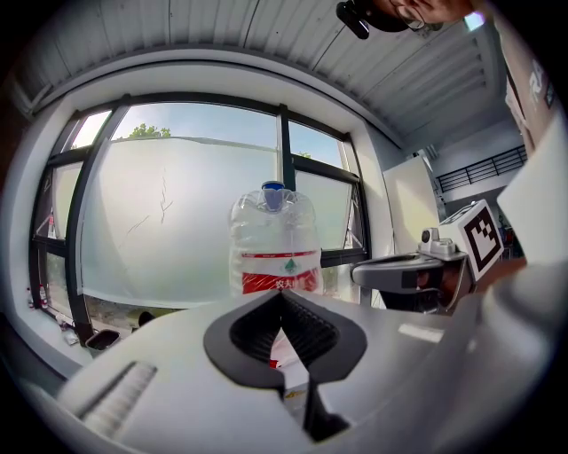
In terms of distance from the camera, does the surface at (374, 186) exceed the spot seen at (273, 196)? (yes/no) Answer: Yes.
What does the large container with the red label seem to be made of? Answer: Clear plastic
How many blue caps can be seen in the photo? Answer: One blue cap
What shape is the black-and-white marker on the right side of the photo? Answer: The marker is square, with a blocky pattern inside it.
